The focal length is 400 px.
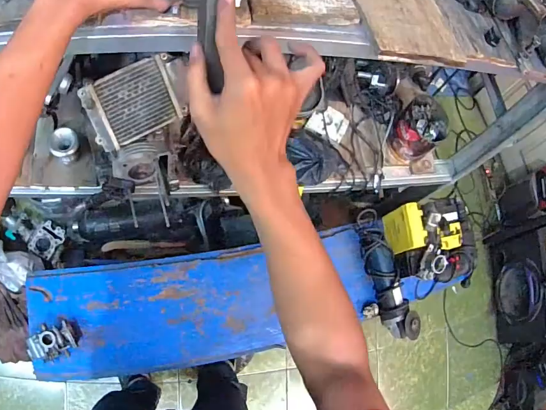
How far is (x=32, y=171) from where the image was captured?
819 mm

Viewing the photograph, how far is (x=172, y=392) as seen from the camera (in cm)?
123.1

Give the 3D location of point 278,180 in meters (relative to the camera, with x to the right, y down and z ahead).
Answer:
(0.005, -0.021, 0.340)

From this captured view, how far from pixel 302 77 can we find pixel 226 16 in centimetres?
8.2

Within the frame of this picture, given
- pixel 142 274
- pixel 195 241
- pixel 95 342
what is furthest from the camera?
pixel 195 241

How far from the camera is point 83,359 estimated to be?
780mm

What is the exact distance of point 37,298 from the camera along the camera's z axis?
78.6 cm

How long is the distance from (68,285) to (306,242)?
69.4 centimetres

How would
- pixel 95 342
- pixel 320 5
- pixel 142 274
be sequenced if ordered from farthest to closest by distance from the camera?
pixel 142 274 → pixel 95 342 → pixel 320 5

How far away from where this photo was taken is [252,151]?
1.055 ft

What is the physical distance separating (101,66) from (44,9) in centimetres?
68.4

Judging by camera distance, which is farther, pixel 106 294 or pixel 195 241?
pixel 195 241

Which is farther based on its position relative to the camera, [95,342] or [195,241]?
[195,241]

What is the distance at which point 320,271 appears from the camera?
359 millimetres

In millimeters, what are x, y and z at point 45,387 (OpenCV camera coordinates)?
(-699, 651, 1066)

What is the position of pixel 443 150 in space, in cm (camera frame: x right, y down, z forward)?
(89.1, -23.6, 186.5)

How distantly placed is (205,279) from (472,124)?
1.746m

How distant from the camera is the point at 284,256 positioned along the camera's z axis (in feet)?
1.157

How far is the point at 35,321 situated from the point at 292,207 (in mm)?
751

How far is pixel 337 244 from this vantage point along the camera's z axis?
3.431 ft

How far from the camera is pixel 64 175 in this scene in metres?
0.861

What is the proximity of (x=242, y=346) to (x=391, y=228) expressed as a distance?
497mm
